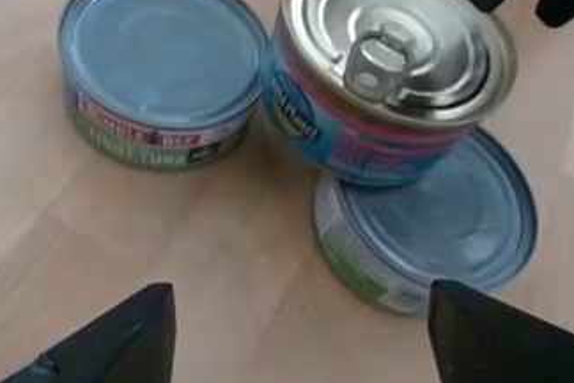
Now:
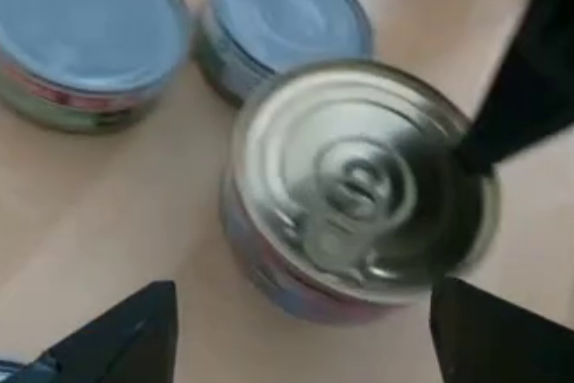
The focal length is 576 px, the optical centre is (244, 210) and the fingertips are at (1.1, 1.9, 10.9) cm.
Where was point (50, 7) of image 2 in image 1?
[134, 52]
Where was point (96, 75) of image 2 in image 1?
[182, 111]
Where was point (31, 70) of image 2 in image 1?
[121, 114]
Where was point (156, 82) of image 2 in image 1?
[241, 112]
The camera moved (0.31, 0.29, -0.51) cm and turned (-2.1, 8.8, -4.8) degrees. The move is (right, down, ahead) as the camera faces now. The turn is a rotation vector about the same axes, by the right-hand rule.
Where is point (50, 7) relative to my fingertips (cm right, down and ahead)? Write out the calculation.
Same point in image 1: (134, 52)
Lens distortion: small
With the camera's turn undone = (134, 52) rotated by (2.1, -8.8, 4.8) degrees = (53, 9)
Disparity in x = 53 − 50 = 3 px, too small to triangulate
Depth ≈ 22.0 cm
Right of the camera = (x − centre x) × depth ÷ focal length = (50 − 244) × 22.0 ÷ 576 = -7.4 cm
Down from the camera = (y − centre y) × depth ÷ focal length = (7 − 210) × 22.0 ÷ 576 = -7.8 cm
Offset = (right, down, depth) − fingertips = (-7.4, -7.8, 22.0) − (1.1, 1.9, 10.9) = (-8.5, -9.7, 11.1) cm
Between the fingers? no
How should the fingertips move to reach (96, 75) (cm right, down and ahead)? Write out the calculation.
Same point in image 1: (182, 111)
Lens distortion: small
With the camera's turn undone = (182, 111) rotated by (2.1, -8.8, 4.8) degrees = (99, 77)
Disparity in x = 99 − 96 = 3 px, too small to triangulate
Depth ≈ 21.5 cm
Right of the camera = (x − centre x) × depth ÷ focal length = (96 − 244) × 21.5 ÷ 576 = -5.5 cm
Down from the camera = (y − centre y) × depth ÷ focal length = (75 − 210) × 21.5 ÷ 576 = -5.0 cm
Offset = (right, down, depth) − fingertips = (-5.5, -5.0, 21.5) − (1.1, 1.9, 10.9) = (-6.6, -6.9, 10.6) cm
Between the fingers? no
